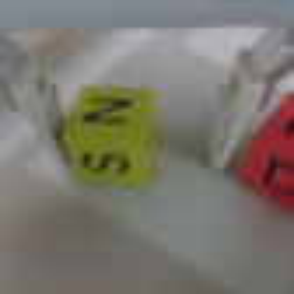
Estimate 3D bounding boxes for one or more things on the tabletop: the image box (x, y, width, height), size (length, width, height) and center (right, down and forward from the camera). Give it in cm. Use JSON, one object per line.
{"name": "yellow letter cube", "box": [60, 88, 98, 98], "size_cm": [4.1, 3.2, 3.5], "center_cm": [-1.6, -0.4, 17.5]}

